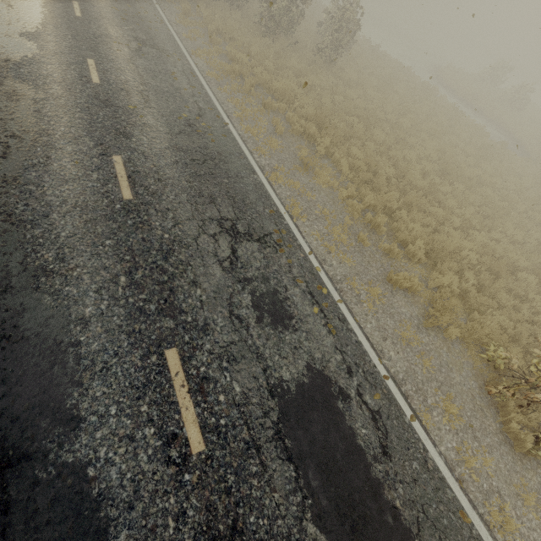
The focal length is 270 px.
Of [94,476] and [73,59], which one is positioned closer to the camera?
[94,476]

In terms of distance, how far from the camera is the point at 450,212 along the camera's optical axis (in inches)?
368

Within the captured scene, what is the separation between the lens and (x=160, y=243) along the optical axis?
17.7 feet

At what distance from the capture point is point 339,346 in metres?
5.35

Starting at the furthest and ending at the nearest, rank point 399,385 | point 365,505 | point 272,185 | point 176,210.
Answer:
point 272,185 → point 176,210 → point 399,385 → point 365,505

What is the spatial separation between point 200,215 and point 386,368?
5.15 metres

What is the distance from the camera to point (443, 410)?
5.44 metres

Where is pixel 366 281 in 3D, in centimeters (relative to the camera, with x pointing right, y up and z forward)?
(245, -29, 691)

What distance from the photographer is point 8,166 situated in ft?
17.9

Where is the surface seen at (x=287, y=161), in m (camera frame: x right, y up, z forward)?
(0.58, 3.66, 9.11)

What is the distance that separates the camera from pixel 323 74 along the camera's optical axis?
49.4 ft

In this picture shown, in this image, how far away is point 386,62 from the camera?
71.2 feet

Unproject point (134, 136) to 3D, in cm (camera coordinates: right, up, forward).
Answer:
(-355, 350, 707)

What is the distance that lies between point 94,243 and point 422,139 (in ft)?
51.7

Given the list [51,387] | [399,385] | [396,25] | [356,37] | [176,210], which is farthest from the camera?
[396,25]

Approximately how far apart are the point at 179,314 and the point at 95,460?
85.0 inches

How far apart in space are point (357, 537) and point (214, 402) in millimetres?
2625

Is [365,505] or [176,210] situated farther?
[176,210]

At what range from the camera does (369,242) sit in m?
7.90

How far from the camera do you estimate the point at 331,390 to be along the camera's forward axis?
4750 mm

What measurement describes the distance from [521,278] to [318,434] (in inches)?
353

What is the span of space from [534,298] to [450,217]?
3524 millimetres

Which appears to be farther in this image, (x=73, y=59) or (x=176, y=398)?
(x=73, y=59)
